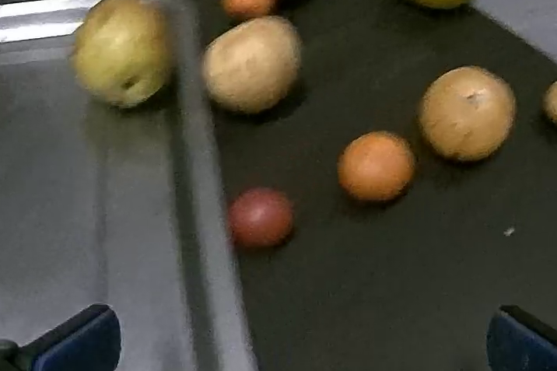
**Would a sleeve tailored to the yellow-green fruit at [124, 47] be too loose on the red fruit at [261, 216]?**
yes

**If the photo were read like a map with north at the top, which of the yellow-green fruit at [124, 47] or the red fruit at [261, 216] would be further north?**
the yellow-green fruit

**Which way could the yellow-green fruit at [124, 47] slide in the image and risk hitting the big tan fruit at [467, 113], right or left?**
right

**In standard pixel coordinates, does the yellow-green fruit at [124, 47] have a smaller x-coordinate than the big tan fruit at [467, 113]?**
yes

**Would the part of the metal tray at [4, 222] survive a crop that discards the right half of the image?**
yes

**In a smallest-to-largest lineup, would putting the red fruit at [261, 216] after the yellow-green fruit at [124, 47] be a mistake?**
yes

